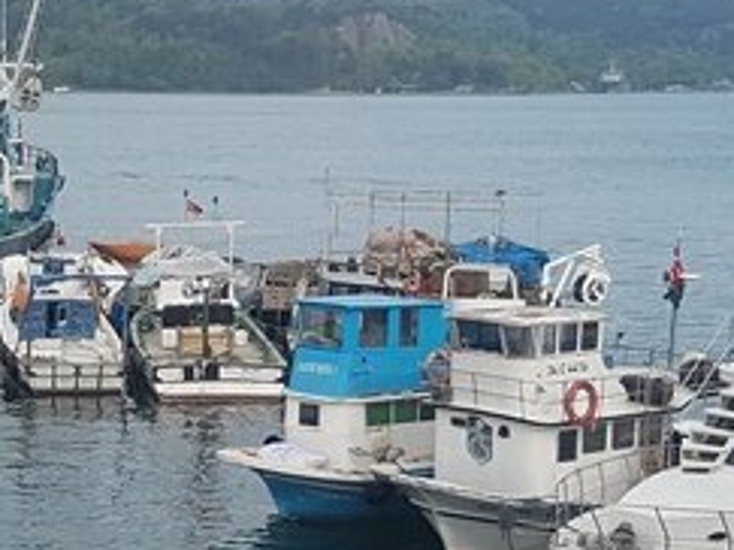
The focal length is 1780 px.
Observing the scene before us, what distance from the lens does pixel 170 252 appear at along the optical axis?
54.9m

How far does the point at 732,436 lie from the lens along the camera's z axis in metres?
27.4

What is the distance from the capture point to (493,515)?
29.3 meters

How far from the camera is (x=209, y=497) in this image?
3619cm

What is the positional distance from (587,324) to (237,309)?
64.7ft

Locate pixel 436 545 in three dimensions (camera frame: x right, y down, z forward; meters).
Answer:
(1.24, 4.87, 32.56)

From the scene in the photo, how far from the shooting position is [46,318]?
159 feet

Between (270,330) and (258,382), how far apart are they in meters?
10.2

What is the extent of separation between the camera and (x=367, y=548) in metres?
32.2

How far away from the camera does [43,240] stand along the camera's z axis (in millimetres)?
73446

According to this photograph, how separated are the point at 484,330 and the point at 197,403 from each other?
53.1 ft

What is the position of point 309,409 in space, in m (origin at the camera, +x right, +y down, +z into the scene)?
(-1.05, 2.49, 33.27)

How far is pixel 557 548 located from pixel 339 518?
7911 millimetres

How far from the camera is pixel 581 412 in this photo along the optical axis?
1174 inches

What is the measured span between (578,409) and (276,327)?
2696 centimetres

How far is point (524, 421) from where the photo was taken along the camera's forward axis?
29.6 meters

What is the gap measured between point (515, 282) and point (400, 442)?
27.6ft

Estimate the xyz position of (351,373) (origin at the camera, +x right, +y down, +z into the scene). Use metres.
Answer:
(-0.28, 1.79, 32.82)
